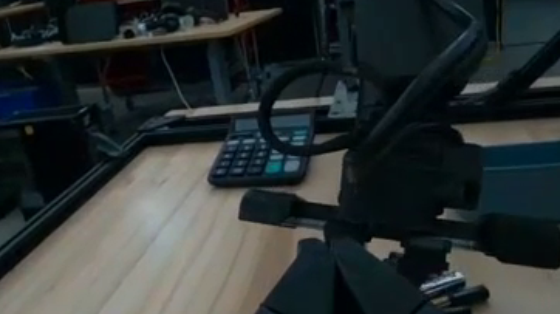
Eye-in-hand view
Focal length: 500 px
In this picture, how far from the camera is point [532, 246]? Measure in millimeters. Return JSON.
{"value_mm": 270}
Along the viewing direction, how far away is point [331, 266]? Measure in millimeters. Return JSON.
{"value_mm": 88}
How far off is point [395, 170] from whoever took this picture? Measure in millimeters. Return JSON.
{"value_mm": 247}
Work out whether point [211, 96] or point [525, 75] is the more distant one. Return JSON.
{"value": "point [211, 96]"}
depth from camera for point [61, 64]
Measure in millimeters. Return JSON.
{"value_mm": 3355}
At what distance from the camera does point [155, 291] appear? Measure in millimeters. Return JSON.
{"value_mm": 415}
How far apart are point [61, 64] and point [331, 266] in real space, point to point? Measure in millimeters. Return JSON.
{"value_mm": 3641}
